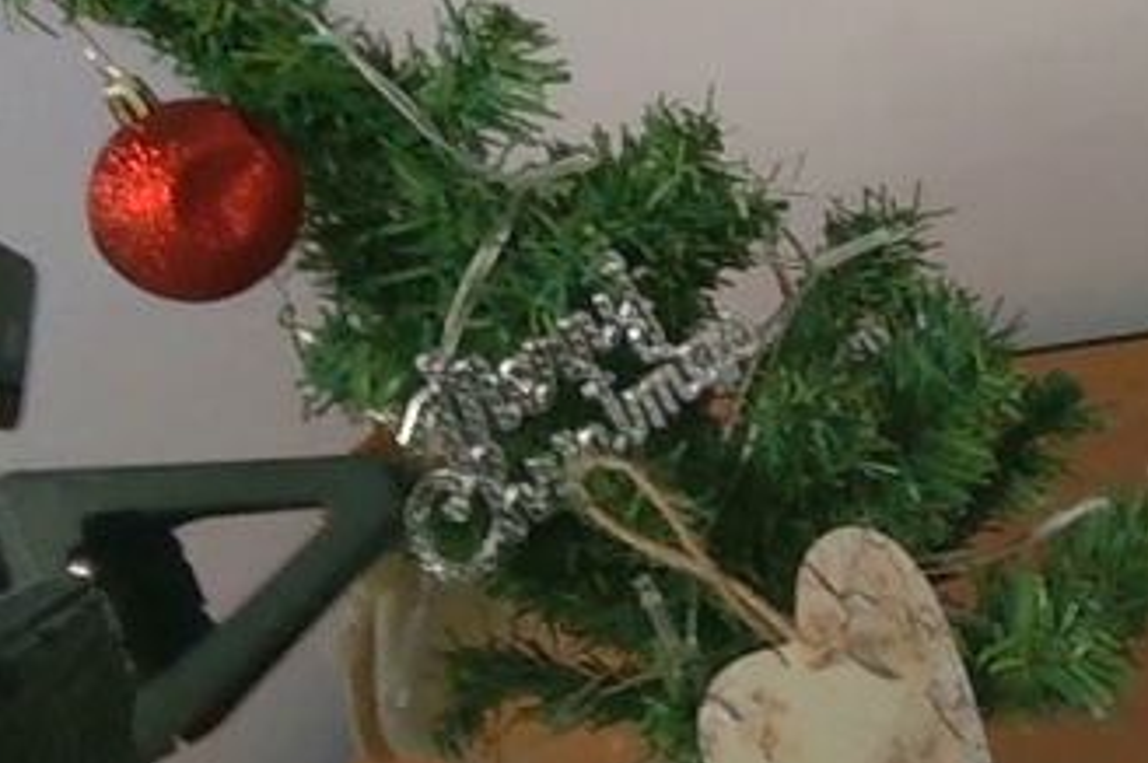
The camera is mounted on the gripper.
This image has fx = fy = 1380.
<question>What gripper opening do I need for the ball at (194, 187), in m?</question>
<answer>Close to 0.047m.</answer>
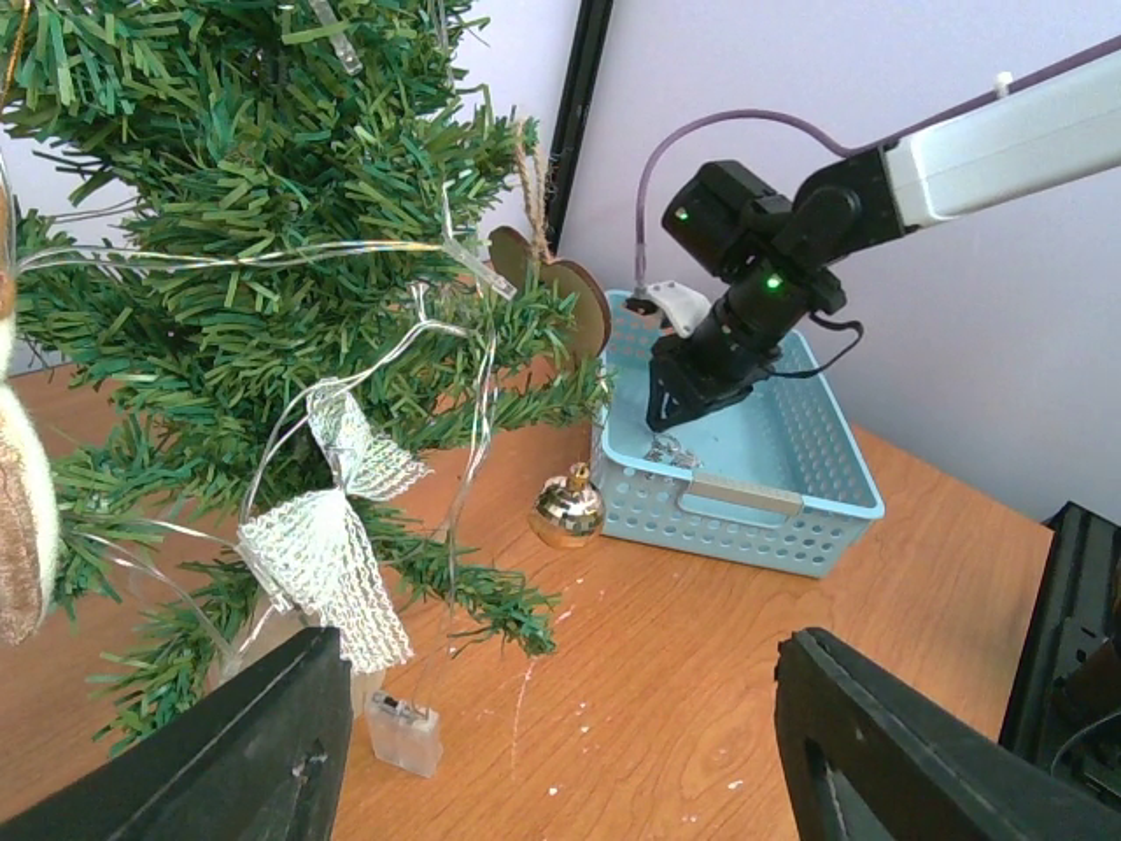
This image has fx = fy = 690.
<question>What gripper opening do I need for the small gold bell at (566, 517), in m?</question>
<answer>Close to 0.037m.</answer>
